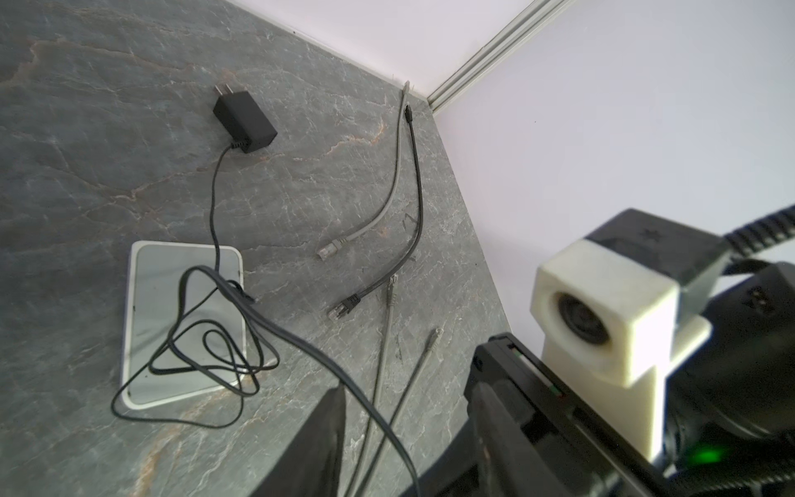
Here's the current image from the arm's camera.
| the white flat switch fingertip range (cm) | 21.6 |
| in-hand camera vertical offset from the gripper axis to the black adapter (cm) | 6.5 up |
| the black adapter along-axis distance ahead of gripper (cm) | 24.8 |
